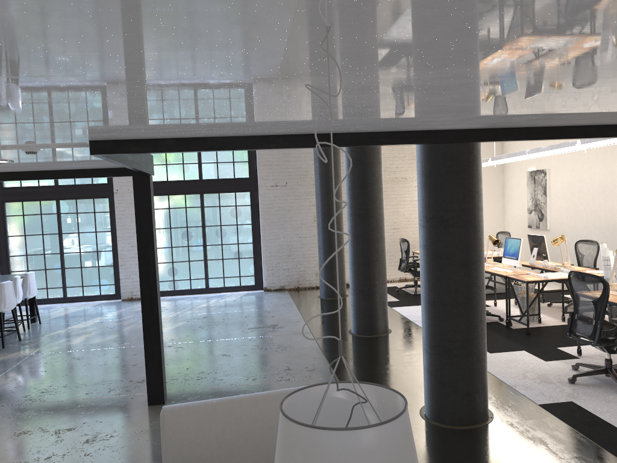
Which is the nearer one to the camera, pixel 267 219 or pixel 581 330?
pixel 581 330

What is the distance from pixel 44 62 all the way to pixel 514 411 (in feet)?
14.5

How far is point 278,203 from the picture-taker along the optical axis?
1163 centimetres

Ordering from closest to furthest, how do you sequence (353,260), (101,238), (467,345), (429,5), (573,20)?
(429,5), (573,20), (467,345), (353,260), (101,238)

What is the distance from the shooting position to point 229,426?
9.44 ft

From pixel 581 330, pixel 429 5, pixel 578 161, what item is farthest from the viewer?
pixel 578 161

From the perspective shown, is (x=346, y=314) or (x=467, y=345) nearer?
(x=467, y=345)

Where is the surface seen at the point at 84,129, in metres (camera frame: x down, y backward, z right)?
(-0.56, -2.73, -1.15)

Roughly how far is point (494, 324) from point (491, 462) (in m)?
4.22

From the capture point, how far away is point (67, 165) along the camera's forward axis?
461 cm

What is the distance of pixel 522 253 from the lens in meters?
11.6

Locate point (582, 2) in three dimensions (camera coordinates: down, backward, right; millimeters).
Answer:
(-547, -1231, 631)

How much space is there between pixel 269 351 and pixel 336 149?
191 inches

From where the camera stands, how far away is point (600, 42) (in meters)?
1.57

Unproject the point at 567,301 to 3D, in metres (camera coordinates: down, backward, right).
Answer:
(0.98, -8.57, 4.16)

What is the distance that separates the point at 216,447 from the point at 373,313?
4.76 meters

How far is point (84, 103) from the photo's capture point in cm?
209

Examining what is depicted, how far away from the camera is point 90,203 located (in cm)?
1144

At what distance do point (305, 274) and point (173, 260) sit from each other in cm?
290

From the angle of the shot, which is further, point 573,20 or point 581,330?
point 581,330

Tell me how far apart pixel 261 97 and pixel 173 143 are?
4.01 feet

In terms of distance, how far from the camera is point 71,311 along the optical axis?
1040cm

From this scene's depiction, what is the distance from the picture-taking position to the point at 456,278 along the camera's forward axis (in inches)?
168
